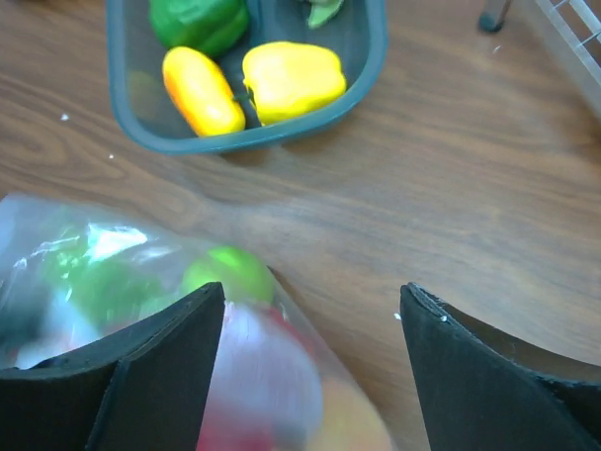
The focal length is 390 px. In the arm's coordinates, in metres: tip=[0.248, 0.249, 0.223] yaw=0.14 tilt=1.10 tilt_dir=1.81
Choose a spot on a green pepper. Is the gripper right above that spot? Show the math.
Green pepper: pixel (203, 25)
Going straight down, the gripper lands at: (358, 312)
Error right in the picture ≈ -0.136 m
Error up in the picture ≈ 0.268 m
Picture right, in the arm's axes = (cos(yaw), sin(yaw)) = (cos(0.14), sin(0.14)) = (0.990, 0.140)
Picture up, in the arm's axes = (-sin(yaw), cos(yaw)) = (-0.140, 0.990)
Move = error right × picture right + error up × picture up = -0.136 × (0.990, 0.140) + 0.268 × (-0.140, 0.990) = (-0.172, 0.246) m
Target = tip + move = (0.248, 0.249) + (-0.172, 0.246) = (0.076, 0.495) m
Length of the move = √((-0.172)² + 0.246²) = 0.300 m
Lined up (within 0.02 m)? 0.300 ≥ 0.02, so no
